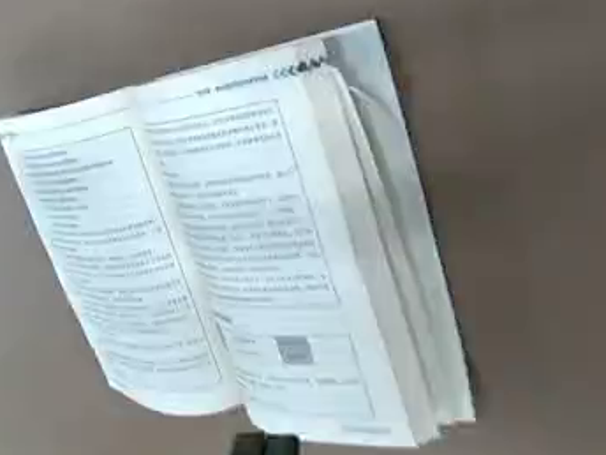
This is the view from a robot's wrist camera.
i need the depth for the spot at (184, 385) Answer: I'd estimate 0.499 m.
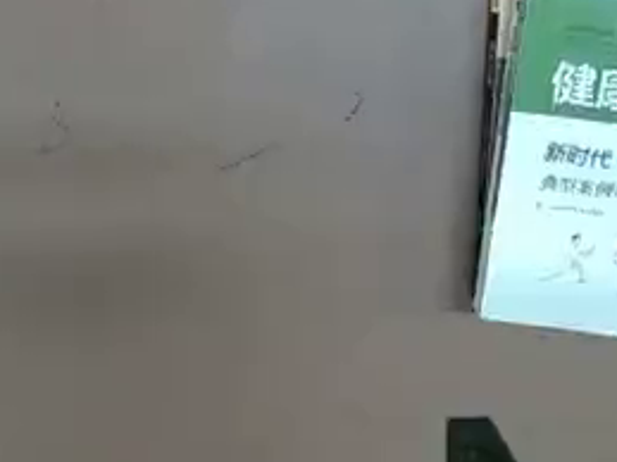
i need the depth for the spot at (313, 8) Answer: I'd estimate 0.573 m.
